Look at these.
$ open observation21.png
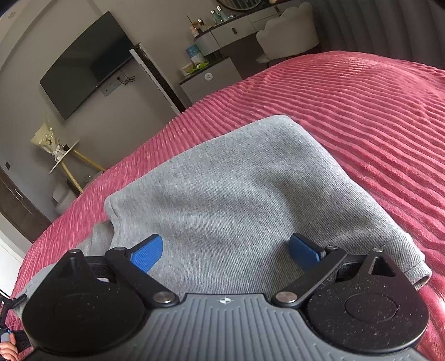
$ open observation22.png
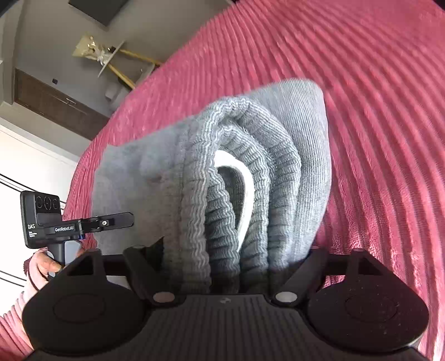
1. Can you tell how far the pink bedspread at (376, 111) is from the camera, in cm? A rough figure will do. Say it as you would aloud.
twelve centimetres
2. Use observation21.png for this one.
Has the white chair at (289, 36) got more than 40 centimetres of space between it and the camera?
yes
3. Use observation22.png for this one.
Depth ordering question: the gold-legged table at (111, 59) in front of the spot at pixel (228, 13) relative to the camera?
no
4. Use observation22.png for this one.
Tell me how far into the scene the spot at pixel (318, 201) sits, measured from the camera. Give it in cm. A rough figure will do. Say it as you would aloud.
ten centimetres
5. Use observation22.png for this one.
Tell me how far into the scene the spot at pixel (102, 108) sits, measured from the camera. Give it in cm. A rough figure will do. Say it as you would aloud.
two hundred twenty centimetres
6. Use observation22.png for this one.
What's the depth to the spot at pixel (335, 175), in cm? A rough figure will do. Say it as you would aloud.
thirteen centimetres
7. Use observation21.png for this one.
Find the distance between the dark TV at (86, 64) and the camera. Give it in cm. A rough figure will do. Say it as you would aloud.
one hundred twenty-three centimetres
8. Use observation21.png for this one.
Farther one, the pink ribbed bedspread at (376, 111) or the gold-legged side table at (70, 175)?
the gold-legged side table
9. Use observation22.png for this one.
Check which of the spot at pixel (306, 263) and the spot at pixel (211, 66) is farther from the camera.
the spot at pixel (211, 66)
